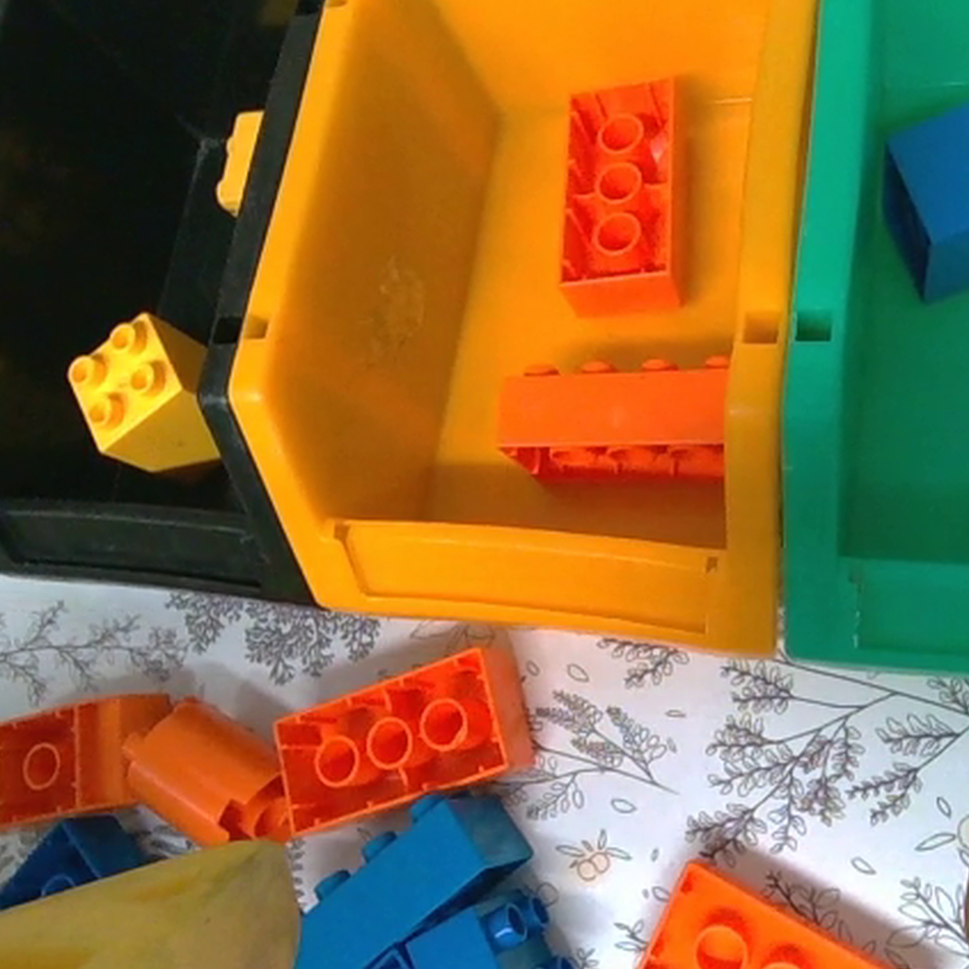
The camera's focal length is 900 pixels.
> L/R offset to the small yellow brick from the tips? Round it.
14 centimetres left
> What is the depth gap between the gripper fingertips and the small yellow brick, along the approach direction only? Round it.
18 centimetres
